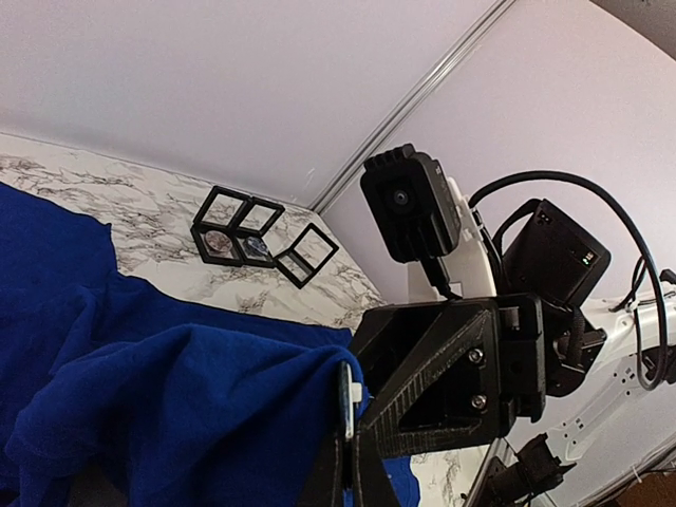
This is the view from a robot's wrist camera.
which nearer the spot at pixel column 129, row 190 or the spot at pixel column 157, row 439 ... the spot at pixel column 157, row 439
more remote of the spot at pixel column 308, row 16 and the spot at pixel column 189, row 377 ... the spot at pixel column 308, row 16
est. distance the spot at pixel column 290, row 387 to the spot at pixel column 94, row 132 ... 56cm
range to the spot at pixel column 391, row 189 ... 17cm
